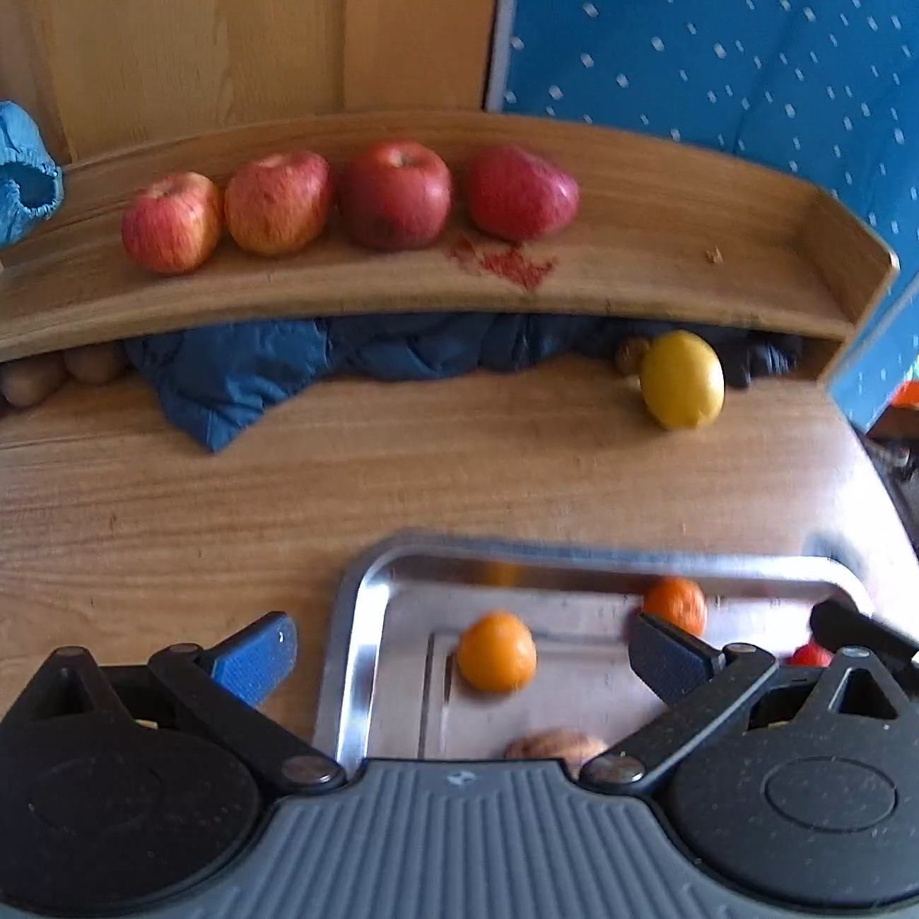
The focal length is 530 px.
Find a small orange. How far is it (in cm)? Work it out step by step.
Position in the image: (495, 655)
Edge pixels: (465, 680), (529, 630)
Size in pixels = sqrt((529 - 465)^2 + (680 - 630)^2) = 81 px
Actual size ≈ 3.4 cm
Depth = focal length * actual size / size in pixels = 530 * 3.4 / 81 = 22.2 cm
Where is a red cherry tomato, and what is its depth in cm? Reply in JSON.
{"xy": [802, 652], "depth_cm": 22.6}
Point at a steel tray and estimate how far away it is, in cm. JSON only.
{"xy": [393, 693], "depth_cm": 21.9}
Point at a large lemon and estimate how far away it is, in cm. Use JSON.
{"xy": [679, 371], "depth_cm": 28.8}
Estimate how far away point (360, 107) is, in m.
0.266
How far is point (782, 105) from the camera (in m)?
0.259
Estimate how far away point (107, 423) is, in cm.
28.3
